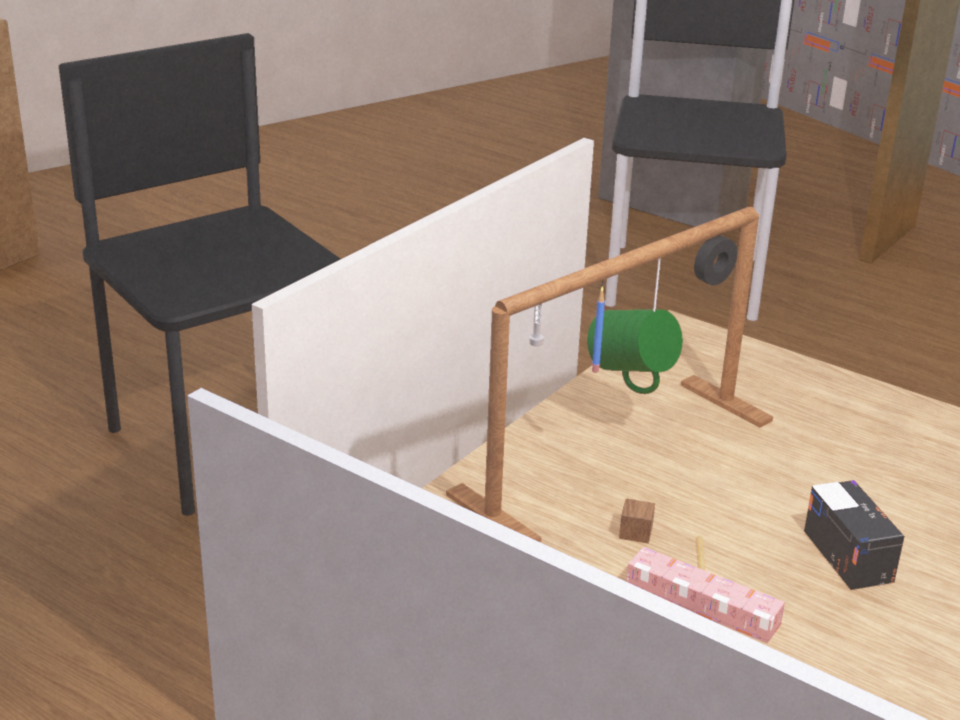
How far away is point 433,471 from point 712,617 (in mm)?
719

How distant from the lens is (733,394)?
2.147 m

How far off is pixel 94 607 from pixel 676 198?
2.292m

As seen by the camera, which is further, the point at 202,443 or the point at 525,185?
the point at 525,185

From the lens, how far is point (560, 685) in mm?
1325

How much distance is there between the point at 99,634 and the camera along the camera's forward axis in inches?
101.07

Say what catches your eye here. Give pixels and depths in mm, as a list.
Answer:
- mug (638, 343): 1925 mm

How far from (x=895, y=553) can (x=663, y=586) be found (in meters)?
0.300

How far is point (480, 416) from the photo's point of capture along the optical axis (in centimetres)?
238.8

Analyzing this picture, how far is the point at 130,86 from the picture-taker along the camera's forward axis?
111.94 inches

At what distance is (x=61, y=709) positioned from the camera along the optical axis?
2.398 metres

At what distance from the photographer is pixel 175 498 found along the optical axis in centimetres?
294.5

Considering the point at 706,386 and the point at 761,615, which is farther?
the point at 706,386

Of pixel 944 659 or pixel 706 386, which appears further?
pixel 706 386

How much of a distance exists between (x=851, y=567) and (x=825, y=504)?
9.1 cm

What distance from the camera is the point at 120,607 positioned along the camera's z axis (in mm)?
2635

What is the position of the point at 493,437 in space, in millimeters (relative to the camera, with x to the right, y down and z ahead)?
(17, 100, 1807)

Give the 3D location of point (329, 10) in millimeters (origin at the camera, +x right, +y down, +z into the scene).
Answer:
(-524, -1216, 4870)
